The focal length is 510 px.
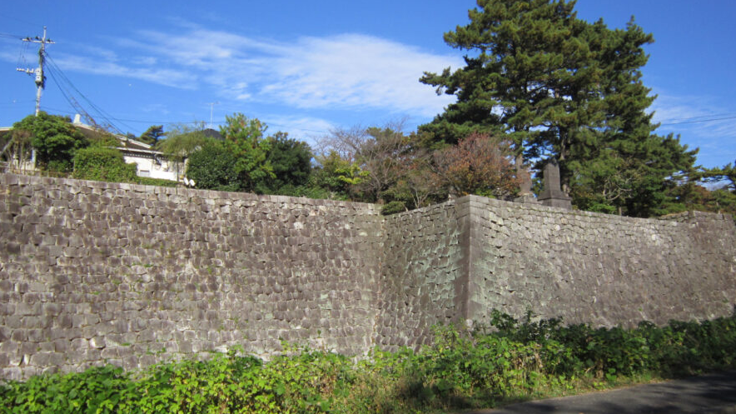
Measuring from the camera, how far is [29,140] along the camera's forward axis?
846 inches

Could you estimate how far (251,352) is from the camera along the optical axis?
34.4 feet

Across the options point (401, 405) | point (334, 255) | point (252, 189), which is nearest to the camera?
point (401, 405)

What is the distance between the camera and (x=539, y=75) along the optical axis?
2304 cm

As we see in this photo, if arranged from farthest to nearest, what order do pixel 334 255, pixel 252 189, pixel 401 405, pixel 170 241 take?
pixel 252 189
pixel 334 255
pixel 170 241
pixel 401 405

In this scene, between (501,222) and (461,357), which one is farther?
(501,222)

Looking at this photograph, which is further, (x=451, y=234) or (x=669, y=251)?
(x=669, y=251)

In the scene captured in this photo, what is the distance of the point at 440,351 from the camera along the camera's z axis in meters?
7.80

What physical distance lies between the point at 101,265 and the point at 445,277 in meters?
6.89

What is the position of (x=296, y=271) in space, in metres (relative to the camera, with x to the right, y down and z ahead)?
(-1.62, 1.48, 11.59)

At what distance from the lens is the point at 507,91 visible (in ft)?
79.2

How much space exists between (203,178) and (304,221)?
9320 millimetres

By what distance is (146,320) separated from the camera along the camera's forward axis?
9.63m

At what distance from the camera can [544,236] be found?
12.0 metres

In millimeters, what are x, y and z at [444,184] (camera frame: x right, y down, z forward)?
(2931, -864, 19621)

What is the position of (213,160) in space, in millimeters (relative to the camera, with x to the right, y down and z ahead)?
(-6076, -1833, 20052)

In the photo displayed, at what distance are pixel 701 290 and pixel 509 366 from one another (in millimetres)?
10493

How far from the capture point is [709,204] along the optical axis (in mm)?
28047

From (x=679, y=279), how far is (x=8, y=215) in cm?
1597

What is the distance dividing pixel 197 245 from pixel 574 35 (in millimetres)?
23569

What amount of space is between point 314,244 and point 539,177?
1983 centimetres

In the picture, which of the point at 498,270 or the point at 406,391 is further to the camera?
the point at 498,270

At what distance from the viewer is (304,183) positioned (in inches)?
893
